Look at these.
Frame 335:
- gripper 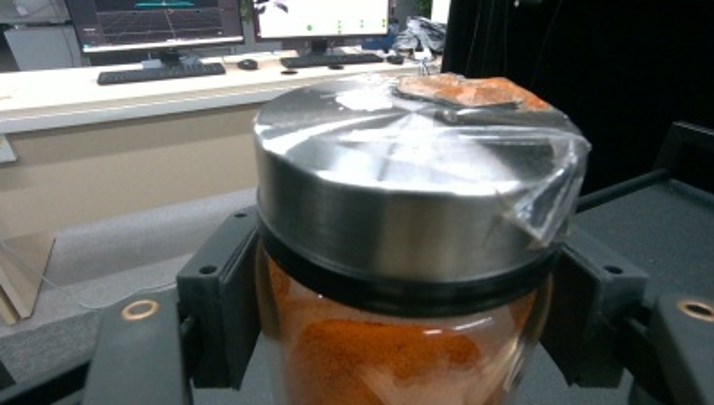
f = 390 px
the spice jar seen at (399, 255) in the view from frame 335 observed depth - 0.06 metres.
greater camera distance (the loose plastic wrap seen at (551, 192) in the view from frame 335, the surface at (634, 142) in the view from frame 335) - The surface at (634, 142) in the view from frame 335.
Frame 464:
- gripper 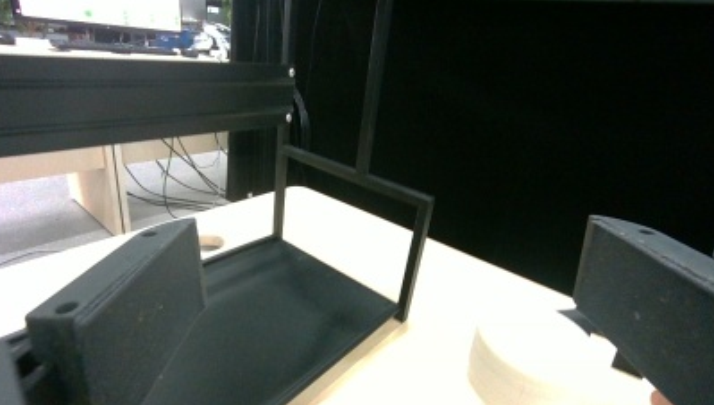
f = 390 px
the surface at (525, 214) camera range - 1.06 metres.
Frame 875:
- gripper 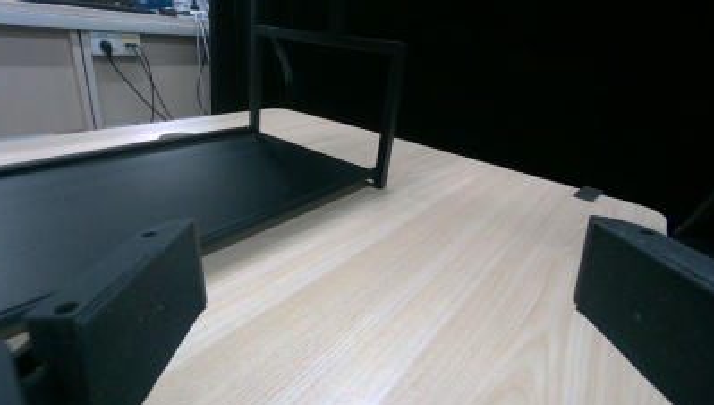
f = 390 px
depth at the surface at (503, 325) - 0.21 metres.
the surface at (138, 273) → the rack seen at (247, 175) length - 0.30 metres.
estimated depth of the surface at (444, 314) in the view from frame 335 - 0.06 metres.
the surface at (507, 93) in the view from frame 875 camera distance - 1.03 metres.
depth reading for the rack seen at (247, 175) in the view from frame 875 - 0.36 metres.
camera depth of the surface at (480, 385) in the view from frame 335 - 0.07 metres.
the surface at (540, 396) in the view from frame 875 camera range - 0.17 metres.
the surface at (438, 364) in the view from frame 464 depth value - 0.33 metres.
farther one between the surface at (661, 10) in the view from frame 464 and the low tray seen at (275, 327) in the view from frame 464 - The surface at (661, 10) in the view from frame 464.
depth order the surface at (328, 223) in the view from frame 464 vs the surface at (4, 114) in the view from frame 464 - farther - The surface at (328, 223) in the view from frame 464.
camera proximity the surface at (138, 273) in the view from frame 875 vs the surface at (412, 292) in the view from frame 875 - The surface at (138, 273) in the view from frame 875.
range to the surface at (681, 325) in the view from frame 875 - 0.07 metres.
